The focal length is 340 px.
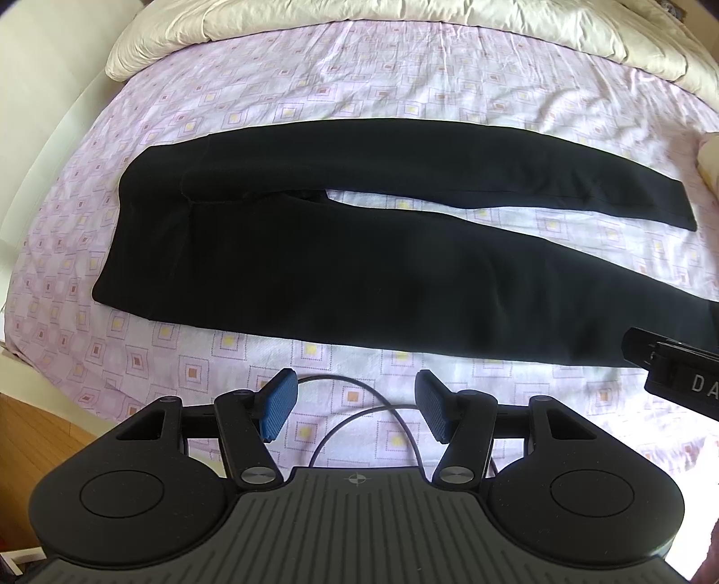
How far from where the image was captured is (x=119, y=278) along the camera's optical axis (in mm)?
345

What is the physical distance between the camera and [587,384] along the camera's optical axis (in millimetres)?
258

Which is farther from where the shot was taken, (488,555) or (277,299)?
(277,299)

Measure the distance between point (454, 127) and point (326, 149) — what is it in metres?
0.163

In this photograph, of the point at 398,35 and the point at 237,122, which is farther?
the point at 398,35

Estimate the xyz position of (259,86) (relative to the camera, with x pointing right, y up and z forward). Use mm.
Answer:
(-174, 368, 463)

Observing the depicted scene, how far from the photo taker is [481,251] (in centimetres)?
30.6

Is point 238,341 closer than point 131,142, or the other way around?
point 238,341

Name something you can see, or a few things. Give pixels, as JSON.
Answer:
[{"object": "wooden floor", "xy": [32, 431]}]

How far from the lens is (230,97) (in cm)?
46.1

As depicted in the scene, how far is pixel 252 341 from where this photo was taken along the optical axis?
0.307 metres

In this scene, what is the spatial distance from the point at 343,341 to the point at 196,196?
25.9 cm

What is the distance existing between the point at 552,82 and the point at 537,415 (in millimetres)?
611

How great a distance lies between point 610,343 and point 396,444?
231 millimetres

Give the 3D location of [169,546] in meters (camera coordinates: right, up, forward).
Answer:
(-0.032, -0.041, 0.037)

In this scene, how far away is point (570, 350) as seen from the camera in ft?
0.881

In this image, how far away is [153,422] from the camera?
78 millimetres

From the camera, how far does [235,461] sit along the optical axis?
0.065 m
